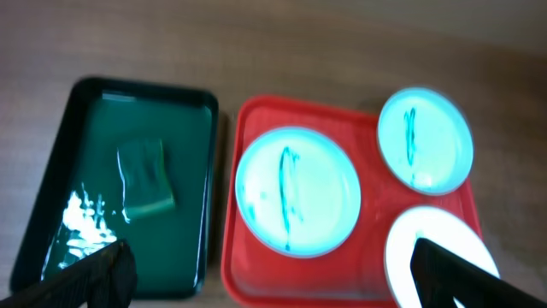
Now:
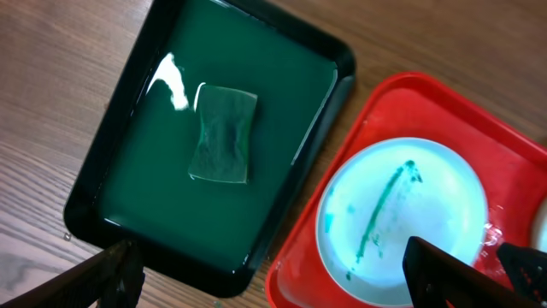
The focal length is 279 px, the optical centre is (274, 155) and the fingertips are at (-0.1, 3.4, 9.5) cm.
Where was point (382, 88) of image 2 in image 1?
[242, 110]
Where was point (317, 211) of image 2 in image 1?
[238, 207]
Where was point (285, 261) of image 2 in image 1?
[232, 259]
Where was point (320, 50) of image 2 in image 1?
[190, 102]
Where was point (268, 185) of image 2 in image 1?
[193, 202]
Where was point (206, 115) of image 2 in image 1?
[127, 164]
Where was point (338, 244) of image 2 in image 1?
[267, 224]
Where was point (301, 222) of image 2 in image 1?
[229, 222]
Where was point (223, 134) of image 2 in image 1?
[144, 171]
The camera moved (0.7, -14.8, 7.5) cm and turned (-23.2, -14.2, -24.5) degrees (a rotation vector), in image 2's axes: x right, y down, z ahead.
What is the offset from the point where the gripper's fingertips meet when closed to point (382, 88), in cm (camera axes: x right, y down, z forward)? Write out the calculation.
In image 1: (242, 110)
Lens distortion: small
Without the rotation = (242, 110) rotated by (23.2, 14.2, 24.5) degrees = (364, -15)
Shift in y = -15 − 88 = -103 px
Pixels from centre = -15 − 155 = -170 px
Depth = (focal length × move down − pixels from centre × move ahead) / shift = (279 × (-14.8) − (-170) × 7.5) / (-103) = (-4129.2 − (-1275)) / (-103) = -2854.2 / (-103) = 27.7 cm
Right of the camera = (x − centre x) × depth / focal length = (382 − 274) × 27.7 / 279 = 10.7 cm
Down from the camera = (y − centre y) × depth / focal length = (88 − 155) × 27.7 / 279 = -6.7 cm
From the fingertips = (right, down, depth) − fingertips = (10.7, -6.7, 27.7) − (-0.1, 3.4, 9.5) = (10.8, -10.1, 18.2) cm
If I closed now, would that point be between the fingertips? no
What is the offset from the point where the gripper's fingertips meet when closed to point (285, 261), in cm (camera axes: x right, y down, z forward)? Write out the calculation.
In image 1: (232, 259)
Lens distortion: small
Without the rotation = (232, 259) rotated by (23.2, 14.2, 24.5) degrees = (287, 133)
Shift in y = 133 − 261 = -128 px
Pixels from centre = 133 − 155 = -22 px
Depth = (focal length × move down − pixels from centre × move ahead) / shift = (279 × (-14.8) − (-22) × 7.5) / (-128) = (-4129.2 − (-165)) / (-128) = -3964.2 / (-128) = 31.0 cm
Right of the camera ≈ 1.2 cm
Down from the camera ≈ 11.9 cm
From the fingertips = (right, down, depth) − fingertips = (1.2, 11.9, 31.0) − (-0.1, 3.4, 9.5) = (1.3, 8.5, 21.5) cm
If I closed now, would that point be between the fingertips? no
